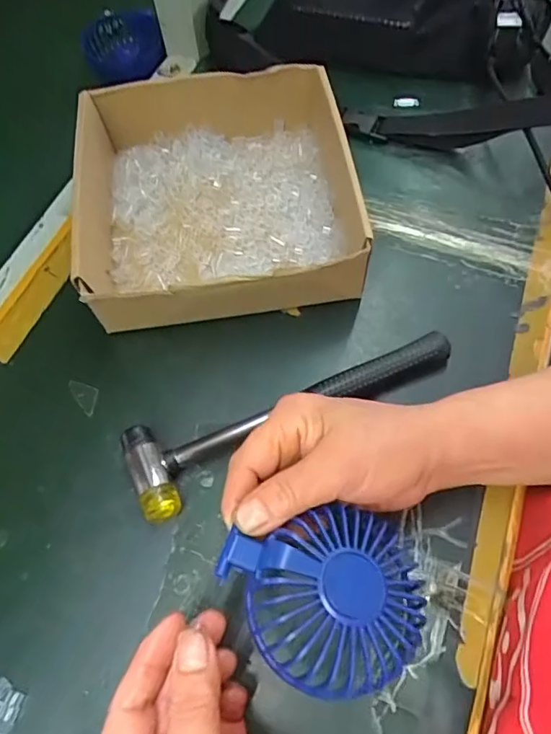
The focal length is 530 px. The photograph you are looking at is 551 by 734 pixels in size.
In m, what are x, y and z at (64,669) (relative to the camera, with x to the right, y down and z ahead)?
(-0.121, 0.173, 0.304)

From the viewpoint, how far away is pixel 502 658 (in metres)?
0.279

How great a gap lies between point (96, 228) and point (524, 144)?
1.177ft

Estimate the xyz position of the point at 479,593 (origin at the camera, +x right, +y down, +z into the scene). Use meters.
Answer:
(0.123, 0.136, 0.318)

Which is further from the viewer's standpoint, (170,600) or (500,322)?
(500,322)

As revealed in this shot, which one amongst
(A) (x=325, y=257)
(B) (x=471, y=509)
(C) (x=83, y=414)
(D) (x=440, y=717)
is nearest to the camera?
(D) (x=440, y=717)

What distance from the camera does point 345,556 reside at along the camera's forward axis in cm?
25.6

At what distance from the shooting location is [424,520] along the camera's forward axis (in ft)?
1.130

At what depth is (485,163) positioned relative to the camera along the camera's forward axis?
0.472m

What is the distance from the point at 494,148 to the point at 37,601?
19.36 inches

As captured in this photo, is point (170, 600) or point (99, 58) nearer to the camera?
point (170, 600)

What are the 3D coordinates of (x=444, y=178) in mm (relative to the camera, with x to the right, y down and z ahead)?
(151, -169, 475)

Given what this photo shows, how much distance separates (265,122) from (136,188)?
0.433ft

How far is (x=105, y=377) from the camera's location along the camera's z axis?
389mm

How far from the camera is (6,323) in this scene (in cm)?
40.5

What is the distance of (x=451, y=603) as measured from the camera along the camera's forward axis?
31.6 centimetres

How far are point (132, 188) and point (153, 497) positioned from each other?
10.23 inches

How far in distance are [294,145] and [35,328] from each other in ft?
0.869

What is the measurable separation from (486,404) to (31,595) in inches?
11.52

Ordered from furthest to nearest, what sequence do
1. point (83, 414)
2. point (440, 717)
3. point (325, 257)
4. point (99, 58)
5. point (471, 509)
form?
point (99, 58)
point (325, 257)
point (83, 414)
point (471, 509)
point (440, 717)

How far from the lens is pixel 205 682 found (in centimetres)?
23.2

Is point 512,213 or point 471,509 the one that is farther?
point 512,213

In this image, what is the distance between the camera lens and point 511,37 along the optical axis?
491 millimetres
